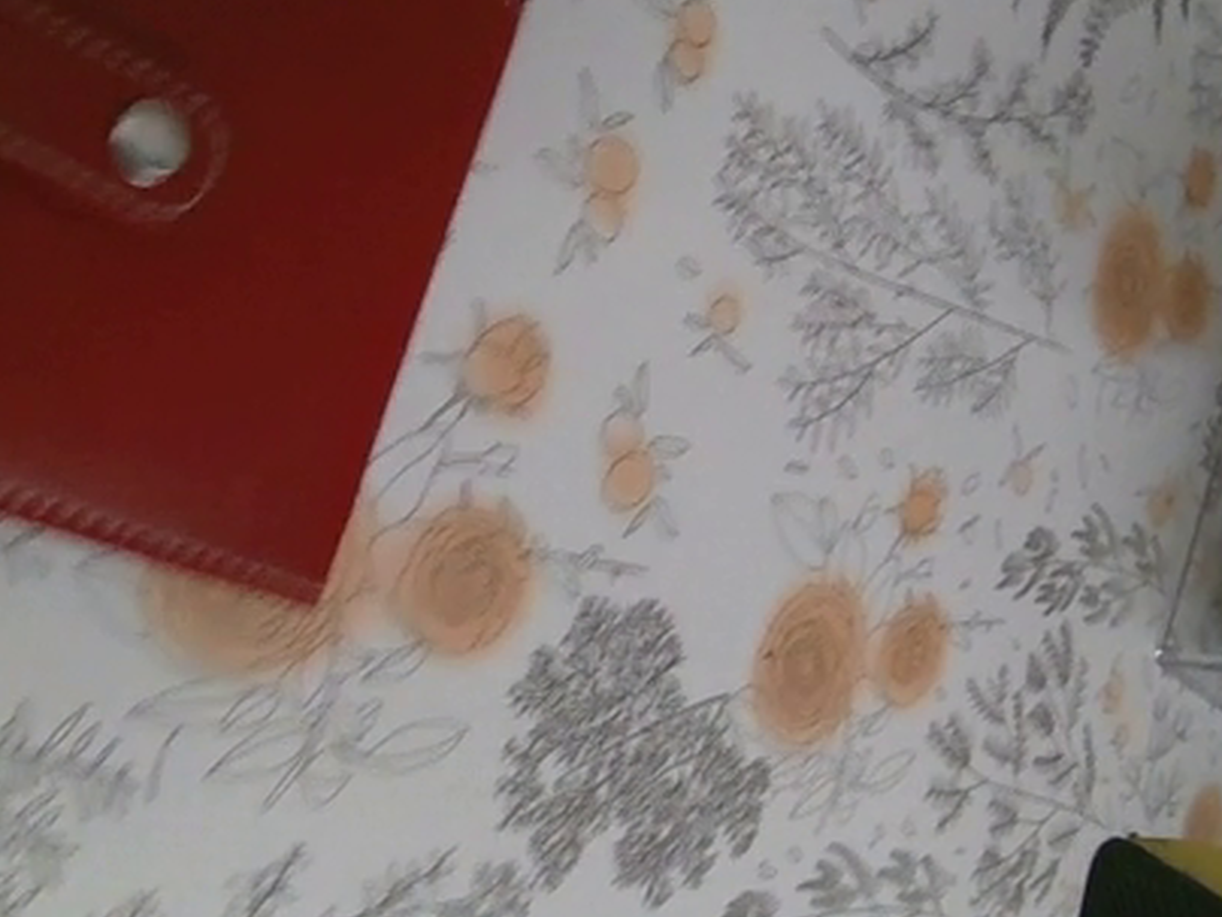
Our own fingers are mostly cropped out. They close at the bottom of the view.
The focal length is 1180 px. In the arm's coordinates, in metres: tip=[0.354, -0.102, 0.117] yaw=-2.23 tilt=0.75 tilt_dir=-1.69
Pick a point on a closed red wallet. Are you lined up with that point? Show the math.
Closed red wallet: pixel (164, 164)
Spot straight below the gripper: (89, 657)
Gap right in the image: about 0.005 m
Gap up in the image: about 0.068 m
Image right, in the arm's axes = (cos(yaw), sin(yaw)) = (cos(-2.23), sin(-2.23)) = (-0.612, -0.790)
Image up, in the arm's axes = (-sin(yaw), cos(yaw)) = (0.790, -0.612)
Move = gap right * image right + gap up * image up = 0.005 * (-0.612, -0.790) + 0.068 * (0.790, -0.612) = (0.051, -0.046) m
Goal = tip + move = (0.354, -0.102) + (0.051, -0.046) = (0.405, -0.148) m
Length of the move = sqrt(0.051^2 + (-0.046)^2) = 0.069 m
Lined up (within 0.02 m)? 0.069 >= 0.02, so no
